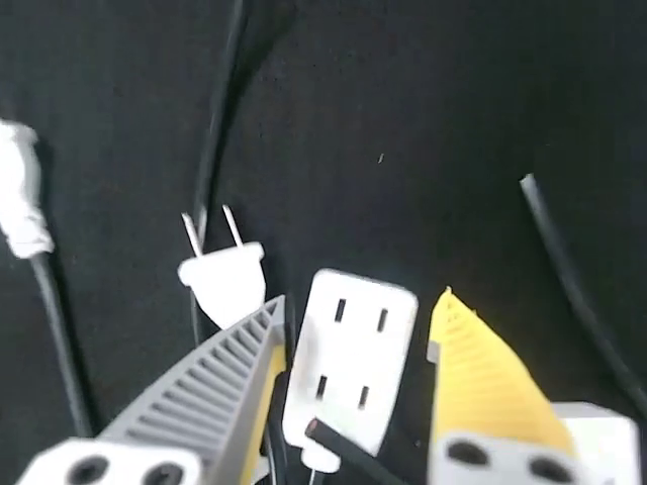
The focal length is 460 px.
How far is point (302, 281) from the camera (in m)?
0.14
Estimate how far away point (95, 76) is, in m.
0.14
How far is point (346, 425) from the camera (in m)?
0.14
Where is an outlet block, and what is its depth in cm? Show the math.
Position in the image: (349, 370)
Edges: (293, 363), (398, 389)
Size in the image = sqrt((398 - 293)^2 + (389 - 363)^2) = 108 px
Physical size: about 3.2 cm
Depth = focal length * physical size / size in the image = 460 * 3.2 / 108 = 13.6 cm
